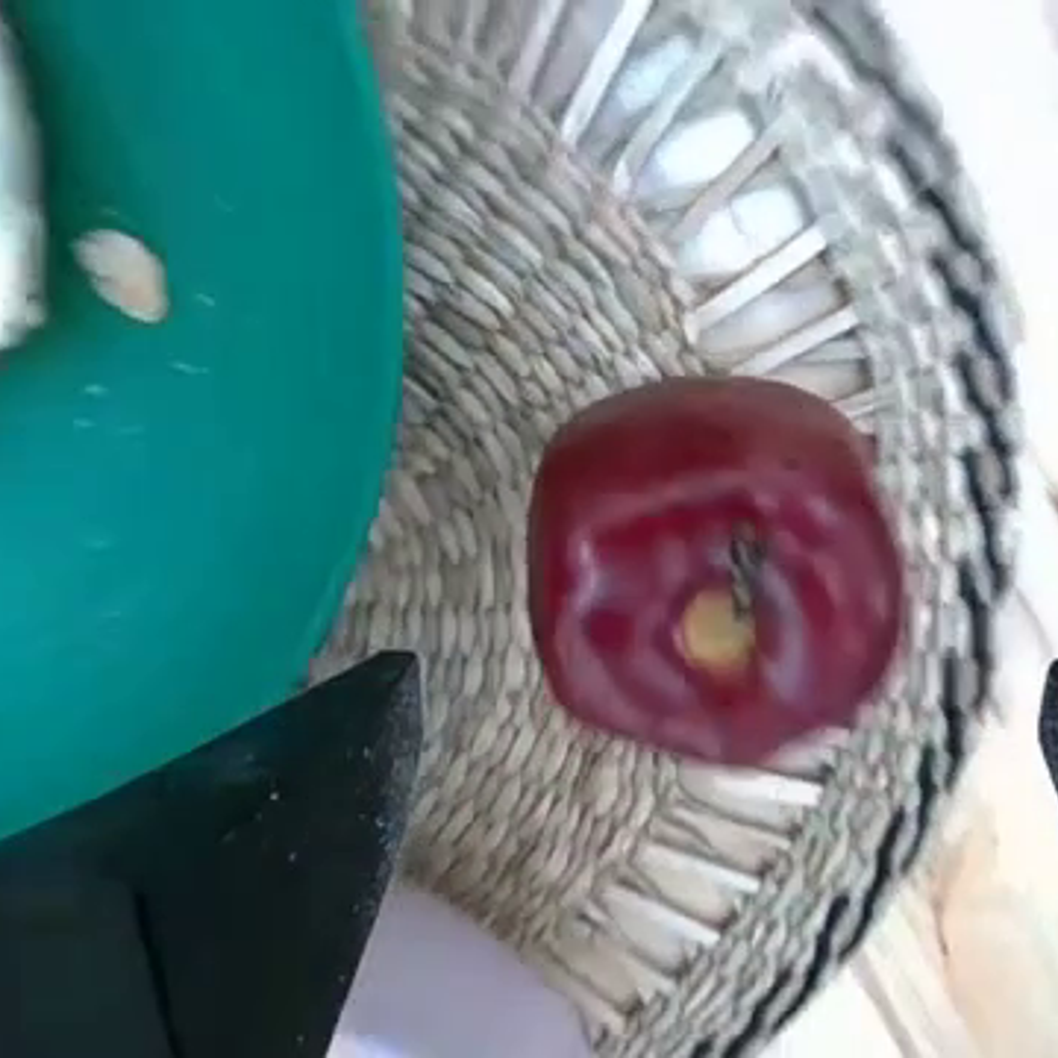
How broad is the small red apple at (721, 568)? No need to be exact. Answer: 5 centimeters
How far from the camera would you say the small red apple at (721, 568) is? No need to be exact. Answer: 13 centimeters
